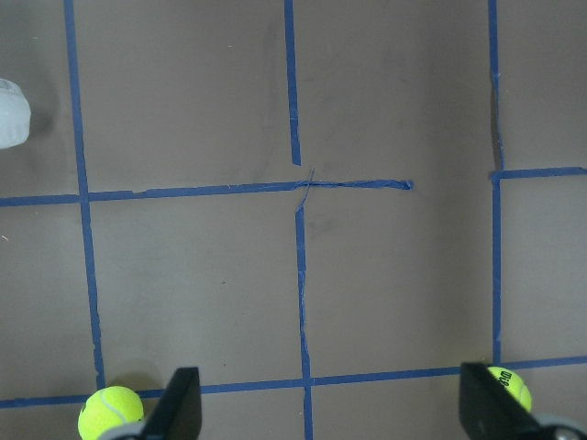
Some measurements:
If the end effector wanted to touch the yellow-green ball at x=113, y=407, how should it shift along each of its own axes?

Left: 20.9cm; down: 17.1cm; forward: 27.5cm

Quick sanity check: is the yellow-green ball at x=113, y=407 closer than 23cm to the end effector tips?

No

